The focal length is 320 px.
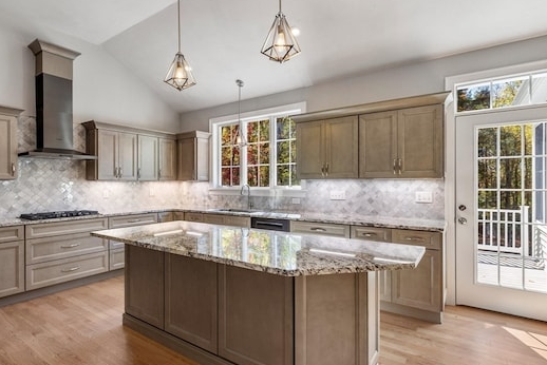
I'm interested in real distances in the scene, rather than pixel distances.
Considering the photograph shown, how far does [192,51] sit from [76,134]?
6.72ft

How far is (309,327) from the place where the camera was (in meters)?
1.87

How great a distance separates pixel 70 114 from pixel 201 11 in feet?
7.36

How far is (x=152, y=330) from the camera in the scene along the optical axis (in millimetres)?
2647

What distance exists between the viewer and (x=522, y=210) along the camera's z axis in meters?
3.16

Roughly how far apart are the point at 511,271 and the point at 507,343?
84cm

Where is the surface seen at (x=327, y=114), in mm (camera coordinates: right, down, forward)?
(663, -835, 3912)

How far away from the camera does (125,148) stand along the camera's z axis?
4.78m

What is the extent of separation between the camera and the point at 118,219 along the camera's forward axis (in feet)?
14.4

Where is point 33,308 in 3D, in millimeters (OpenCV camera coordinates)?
(-2585, 1356, 3352)

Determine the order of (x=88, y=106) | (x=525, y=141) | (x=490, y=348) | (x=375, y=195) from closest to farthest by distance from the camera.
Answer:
(x=490, y=348)
(x=525, y=141)
(x=375, y=195)
(x=88, y=106)

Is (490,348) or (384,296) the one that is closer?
(490,348)

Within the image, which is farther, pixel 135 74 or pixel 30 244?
pixel 135 74

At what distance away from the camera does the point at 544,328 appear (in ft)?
9.63

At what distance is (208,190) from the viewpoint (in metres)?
5.64

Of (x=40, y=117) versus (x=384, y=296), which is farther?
(x=40, y=117)

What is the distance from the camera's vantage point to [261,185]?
16.8ft

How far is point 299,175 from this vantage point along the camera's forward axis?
4.21 metres

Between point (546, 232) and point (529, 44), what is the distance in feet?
5.93

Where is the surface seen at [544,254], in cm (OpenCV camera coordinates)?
(257, 69, 307)

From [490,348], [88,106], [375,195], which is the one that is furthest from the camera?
[88,106]

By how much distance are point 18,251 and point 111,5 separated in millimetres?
3013

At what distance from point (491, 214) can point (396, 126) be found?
4.33 ft
